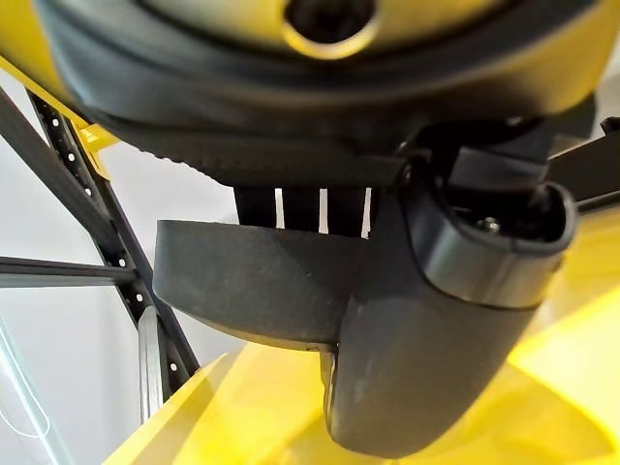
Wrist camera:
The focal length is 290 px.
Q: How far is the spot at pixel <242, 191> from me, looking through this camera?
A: 9.4 centimetres
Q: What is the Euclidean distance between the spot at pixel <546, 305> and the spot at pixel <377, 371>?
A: 10.6 centimetres
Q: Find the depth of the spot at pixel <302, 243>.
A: 8.5 centimetres
